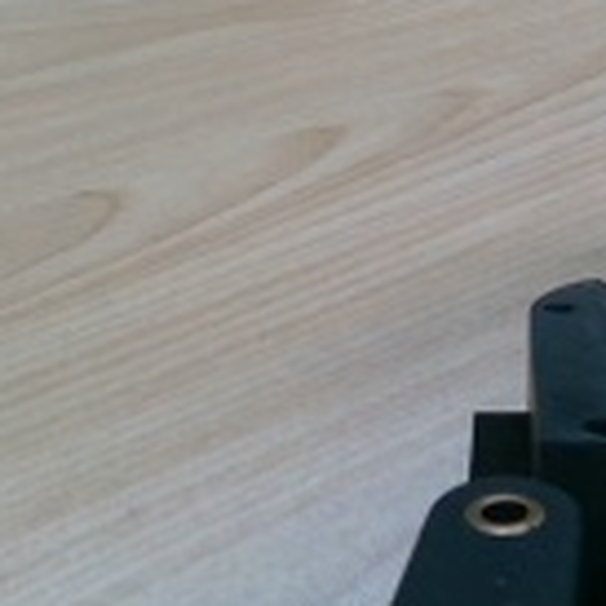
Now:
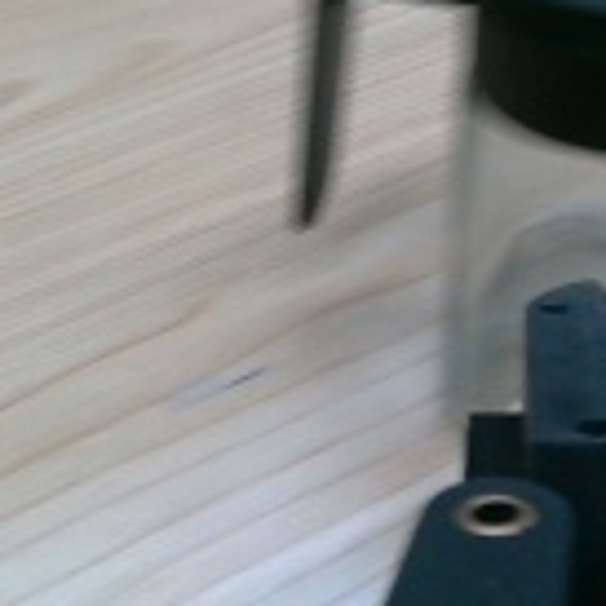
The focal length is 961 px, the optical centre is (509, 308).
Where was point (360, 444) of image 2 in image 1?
out of view
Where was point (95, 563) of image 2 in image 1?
out of view
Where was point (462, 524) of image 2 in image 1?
on the gripper
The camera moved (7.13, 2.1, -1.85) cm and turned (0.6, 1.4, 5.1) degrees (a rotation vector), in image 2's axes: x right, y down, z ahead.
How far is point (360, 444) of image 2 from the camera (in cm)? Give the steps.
In image 1: out of view, so can't triangulate
Estimated depth ≈ 16.7 cm
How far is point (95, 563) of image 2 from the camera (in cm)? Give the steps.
In image 1: out of view, so can't triangulate
Estimated depth ≈ 14.6 cm
